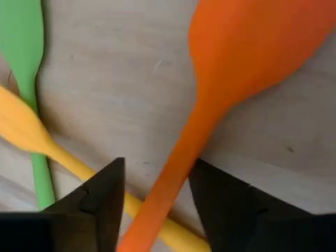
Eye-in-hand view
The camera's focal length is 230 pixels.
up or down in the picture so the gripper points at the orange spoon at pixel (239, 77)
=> up
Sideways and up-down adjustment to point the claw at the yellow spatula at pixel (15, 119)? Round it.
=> left: 0.09m, then up: 0.01m
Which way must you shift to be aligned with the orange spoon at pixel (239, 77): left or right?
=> right
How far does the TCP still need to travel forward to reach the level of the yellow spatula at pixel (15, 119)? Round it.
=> about 0.05m
